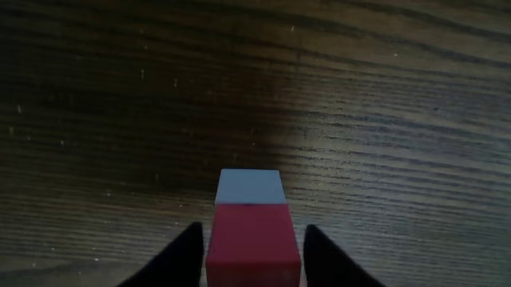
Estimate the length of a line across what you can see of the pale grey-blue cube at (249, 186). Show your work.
Physical size ≈ 2.5 cm
Edges: (218, 186), (282, 186)
Apparent size = 282 - 218 = 64 px
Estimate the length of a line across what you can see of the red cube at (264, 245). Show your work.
Physical size ≈ 2.4 cm
Edges: (209, 245), (296, 245)
Apparent size = 296 - 209 = 87 px
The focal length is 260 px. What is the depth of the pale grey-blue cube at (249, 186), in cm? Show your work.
Distance = focal length · physical size / apparent size = 260 · 2.5 / 64 = 10.2 cm
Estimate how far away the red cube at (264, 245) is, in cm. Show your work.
Distance = focal length · physical size / apparent size = 260 · 2.4 / 87 = 7.2 cm
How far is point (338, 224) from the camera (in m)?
0.128
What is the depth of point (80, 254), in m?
0.132
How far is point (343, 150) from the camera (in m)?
0.115
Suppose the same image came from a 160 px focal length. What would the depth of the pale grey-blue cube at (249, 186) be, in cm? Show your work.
Distance = focal length · physical size / apparent size = 160 · 2.5 / 64 = 6.2 cm
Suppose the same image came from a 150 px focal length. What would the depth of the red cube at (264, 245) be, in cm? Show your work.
Distance = focal length · physical size / apparent size = 150 · 2.4 / 87 = 4.1 cm
